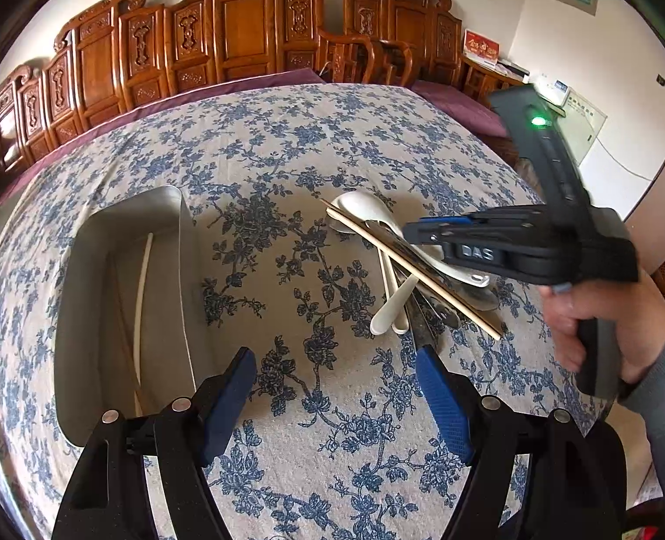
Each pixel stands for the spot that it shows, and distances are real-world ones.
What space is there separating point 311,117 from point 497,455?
0.484m

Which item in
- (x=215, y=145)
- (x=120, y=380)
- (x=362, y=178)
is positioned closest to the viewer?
(x=120, y=380)

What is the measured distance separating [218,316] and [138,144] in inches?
16.17

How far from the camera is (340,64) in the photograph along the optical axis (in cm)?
77.0

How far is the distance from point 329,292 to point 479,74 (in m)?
1.512

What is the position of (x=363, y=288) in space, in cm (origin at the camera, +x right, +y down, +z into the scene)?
(2.5, 1.5, 22.3)

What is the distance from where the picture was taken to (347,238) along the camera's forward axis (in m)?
0.253

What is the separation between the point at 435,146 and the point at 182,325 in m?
0.436

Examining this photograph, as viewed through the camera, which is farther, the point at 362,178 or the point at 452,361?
the point at 362,178

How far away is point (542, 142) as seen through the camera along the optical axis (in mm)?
88

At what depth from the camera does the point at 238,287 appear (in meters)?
0.213

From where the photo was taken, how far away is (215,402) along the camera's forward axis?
0.251 feet

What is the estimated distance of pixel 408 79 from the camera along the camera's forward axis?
657mm

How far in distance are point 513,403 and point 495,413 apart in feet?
0.523

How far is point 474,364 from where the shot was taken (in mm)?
189

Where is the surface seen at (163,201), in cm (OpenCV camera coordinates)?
(-15.8, -6.5, 21.0)

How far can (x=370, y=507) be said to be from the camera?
0.407 feet

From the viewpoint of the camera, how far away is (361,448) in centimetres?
14.9

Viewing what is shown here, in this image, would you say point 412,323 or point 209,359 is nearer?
point 209,359

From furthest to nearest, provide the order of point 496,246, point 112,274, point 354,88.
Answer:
point 354,88
point 112,274
point 496,246

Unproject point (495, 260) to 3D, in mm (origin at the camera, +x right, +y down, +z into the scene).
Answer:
(86, -6, 124)

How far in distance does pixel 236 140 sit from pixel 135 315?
28.7cm

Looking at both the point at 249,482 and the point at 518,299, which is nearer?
the point at 249,482
